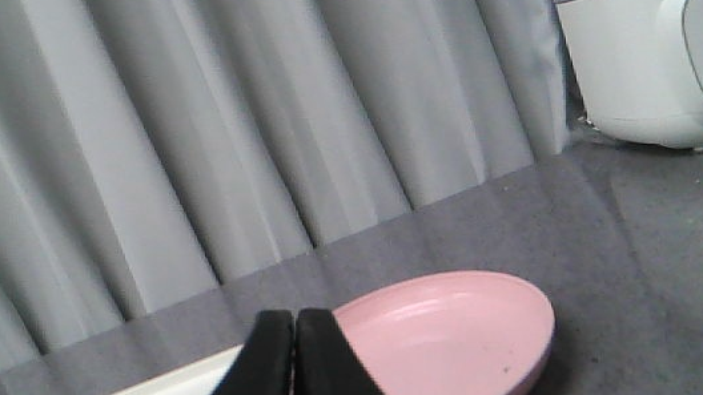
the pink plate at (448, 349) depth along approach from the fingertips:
27.2 cm
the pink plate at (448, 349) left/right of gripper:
right
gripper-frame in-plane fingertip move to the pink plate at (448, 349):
10.4 cm to the right and 18.5 cm down
